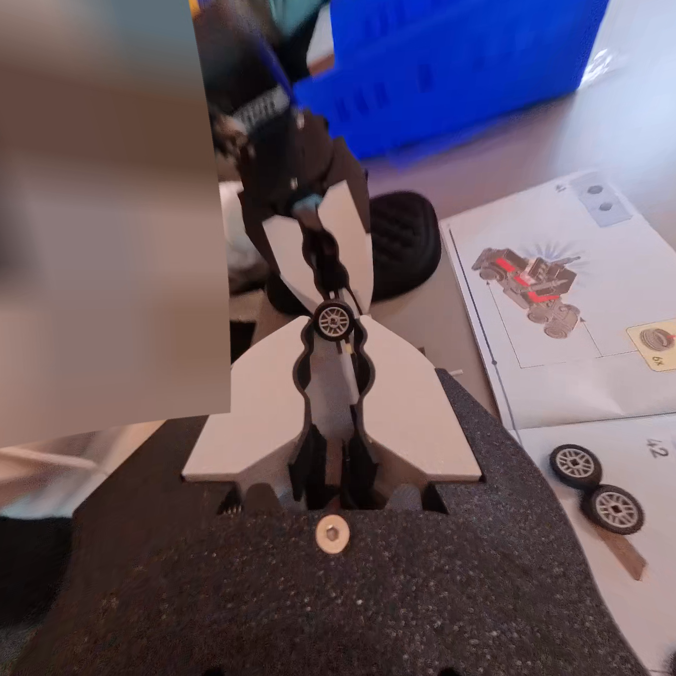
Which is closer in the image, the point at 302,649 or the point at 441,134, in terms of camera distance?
the point at 302,649

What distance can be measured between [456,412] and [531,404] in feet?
0.434

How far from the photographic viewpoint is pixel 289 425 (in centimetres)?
7.5

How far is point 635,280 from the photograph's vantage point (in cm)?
18.5

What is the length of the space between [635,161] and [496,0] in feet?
0.557

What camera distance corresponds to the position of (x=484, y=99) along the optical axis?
11.52 inches

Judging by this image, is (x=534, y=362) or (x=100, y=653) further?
(x=534, y=362)

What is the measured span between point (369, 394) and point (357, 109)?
35.3cm

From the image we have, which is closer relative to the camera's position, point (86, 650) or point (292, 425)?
point (86, 650)

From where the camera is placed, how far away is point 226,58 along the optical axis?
4.89 inches

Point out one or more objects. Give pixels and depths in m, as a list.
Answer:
- grey spoked hub (333, 321): 0.139 m
- blue plastic bin (457, 73): 0.274 m

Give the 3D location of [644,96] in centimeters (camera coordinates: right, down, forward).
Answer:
(26.4, -20.8, 24.4)

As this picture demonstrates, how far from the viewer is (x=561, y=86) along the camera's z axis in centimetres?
27.5

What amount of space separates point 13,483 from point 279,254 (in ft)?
0.957

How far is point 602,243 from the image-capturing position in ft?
0.670

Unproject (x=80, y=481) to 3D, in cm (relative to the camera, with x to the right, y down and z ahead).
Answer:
(-24.9, 13.9, 27.4)

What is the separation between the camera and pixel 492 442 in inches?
2.81

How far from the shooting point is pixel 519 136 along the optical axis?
282mm
